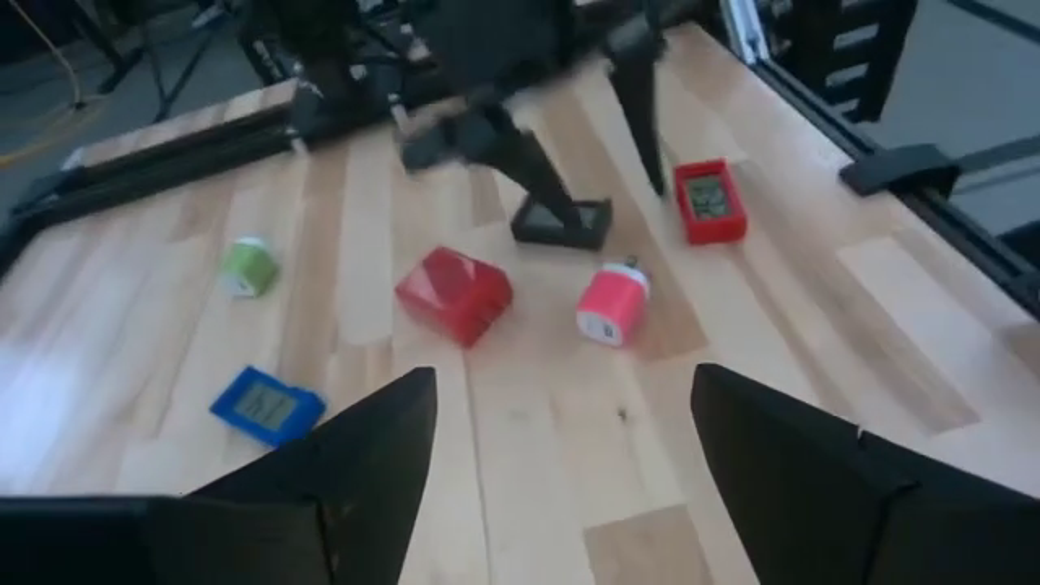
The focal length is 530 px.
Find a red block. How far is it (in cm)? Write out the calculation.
Location: (454, 298)
Edge pixels: (427, 324), (484, 261)
Size in the image = √((484 - 427)² + (324 - 261)²) = 85 px
Real size ≈ 5.2 cm
Distance from the camera = focal length × real size / size in the image = 530 × 5.2 / 85 = 32.4 cm
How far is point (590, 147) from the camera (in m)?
0.435
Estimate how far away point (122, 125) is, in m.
3.068
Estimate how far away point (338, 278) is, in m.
0.398
